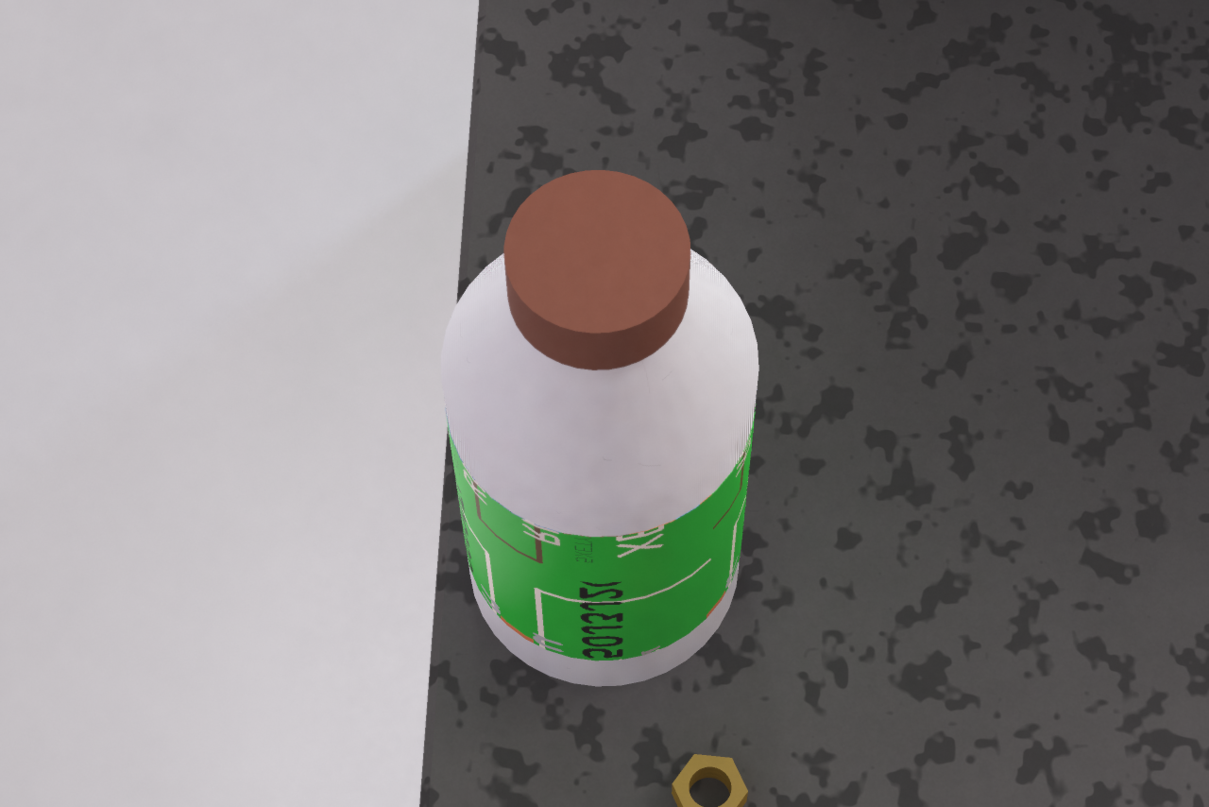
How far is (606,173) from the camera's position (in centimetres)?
41.5

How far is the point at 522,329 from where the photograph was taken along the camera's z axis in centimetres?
41.4

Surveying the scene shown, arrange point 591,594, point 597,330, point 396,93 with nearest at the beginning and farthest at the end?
point 597,330
point 591,594
point 396,93

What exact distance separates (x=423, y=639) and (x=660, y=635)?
90.0 centimetres

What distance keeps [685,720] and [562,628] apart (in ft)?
0.127

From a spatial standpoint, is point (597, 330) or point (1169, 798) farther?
point (1169, 798)

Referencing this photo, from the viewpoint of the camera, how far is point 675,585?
0.473 meters

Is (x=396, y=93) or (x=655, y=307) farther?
(x=396, y=93)

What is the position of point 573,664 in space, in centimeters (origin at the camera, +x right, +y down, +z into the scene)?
(-0.6, 5.1, 50.2)

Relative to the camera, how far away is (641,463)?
0.428m

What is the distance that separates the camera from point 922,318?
0.548 meters

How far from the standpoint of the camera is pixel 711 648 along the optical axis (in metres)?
0.515

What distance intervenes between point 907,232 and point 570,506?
15.4 cm

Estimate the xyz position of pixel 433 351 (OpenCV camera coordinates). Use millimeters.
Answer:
(-98, -30, 1459)

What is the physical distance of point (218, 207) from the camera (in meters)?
1.502

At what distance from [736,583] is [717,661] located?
16 mm

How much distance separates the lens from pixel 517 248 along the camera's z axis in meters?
0.409
